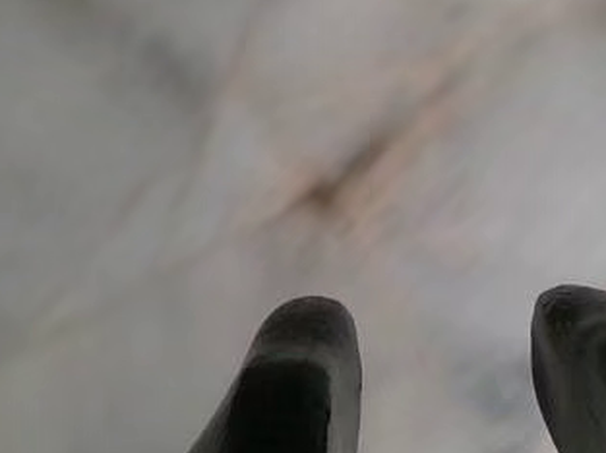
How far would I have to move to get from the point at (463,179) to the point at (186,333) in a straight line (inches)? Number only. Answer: 11
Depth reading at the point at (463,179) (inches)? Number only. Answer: 27
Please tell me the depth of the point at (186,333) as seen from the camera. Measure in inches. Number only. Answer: 27
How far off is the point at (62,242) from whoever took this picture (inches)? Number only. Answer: 30
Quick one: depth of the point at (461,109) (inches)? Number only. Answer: 28
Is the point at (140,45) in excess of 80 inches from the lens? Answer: no
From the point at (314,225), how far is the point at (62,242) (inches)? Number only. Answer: 10
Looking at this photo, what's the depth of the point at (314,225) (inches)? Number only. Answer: 27
